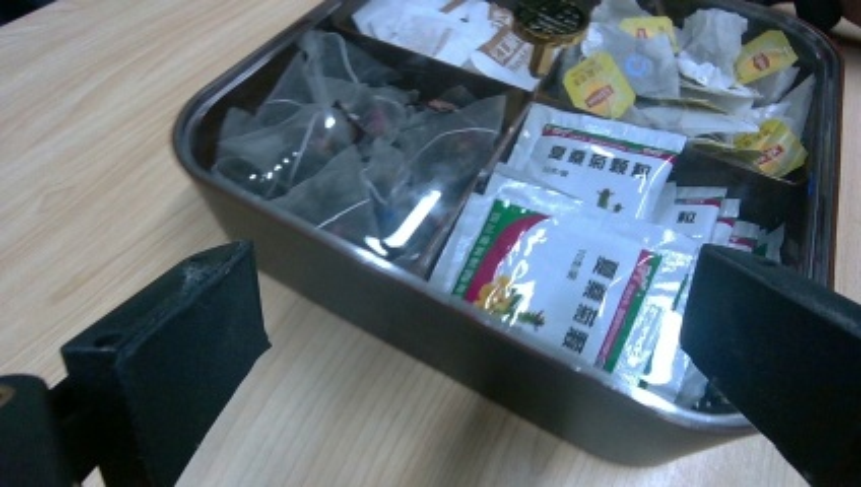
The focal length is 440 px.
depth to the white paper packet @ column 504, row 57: 25.9 cm
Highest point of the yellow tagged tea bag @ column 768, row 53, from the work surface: 5.7 cm
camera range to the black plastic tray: 14.1 cm
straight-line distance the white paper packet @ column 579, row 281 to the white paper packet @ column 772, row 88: 18.2 cm
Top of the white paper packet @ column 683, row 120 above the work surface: 5.9 cm
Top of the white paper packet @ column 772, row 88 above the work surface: 4.8 cm
